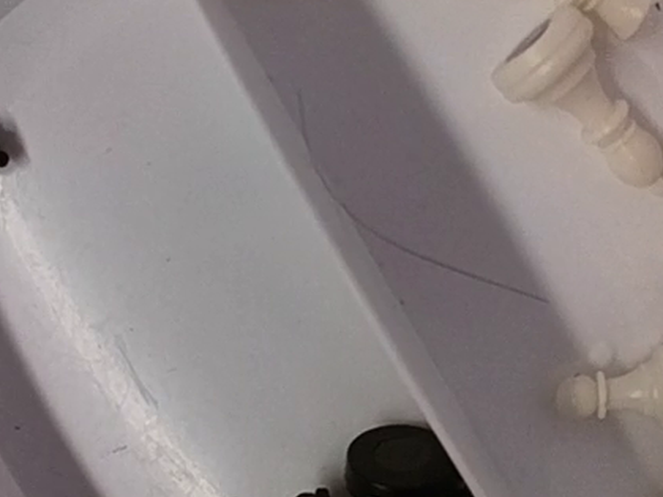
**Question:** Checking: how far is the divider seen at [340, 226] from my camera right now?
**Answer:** 9.0 cm.

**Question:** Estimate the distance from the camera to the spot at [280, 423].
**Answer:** 9.7 cm.

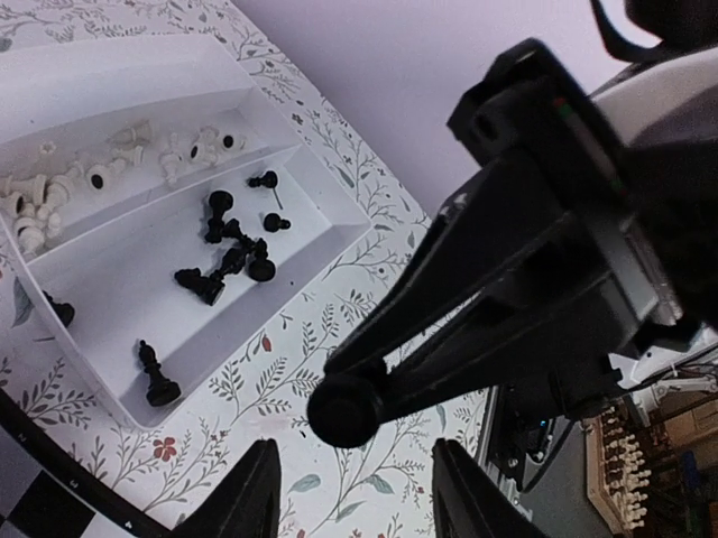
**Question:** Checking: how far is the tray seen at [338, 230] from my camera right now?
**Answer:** 36.2 cm.

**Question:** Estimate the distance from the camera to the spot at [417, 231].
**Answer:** 48.4 cm.

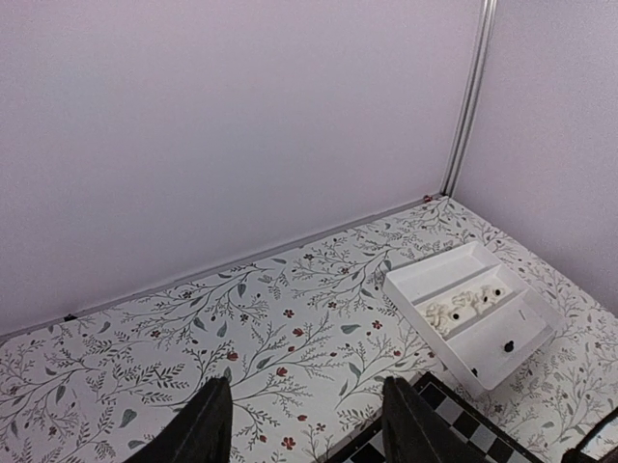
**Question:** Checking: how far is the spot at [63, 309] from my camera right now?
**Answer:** 45.5 cm.

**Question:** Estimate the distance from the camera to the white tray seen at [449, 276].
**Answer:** 60.0 cm.

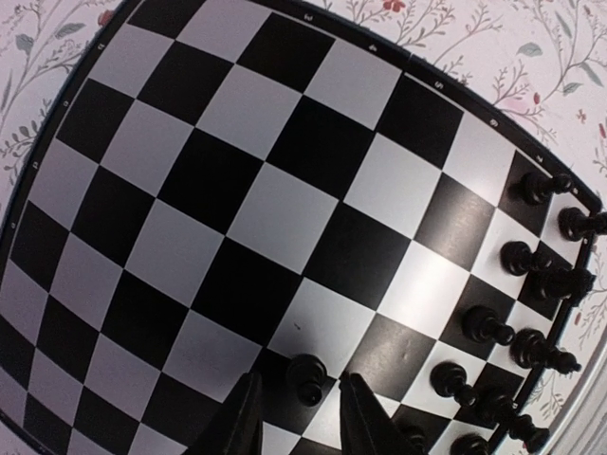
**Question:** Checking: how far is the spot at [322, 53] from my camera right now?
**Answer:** 12.3 cm.

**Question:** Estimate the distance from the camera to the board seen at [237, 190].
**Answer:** 11.9 cm.

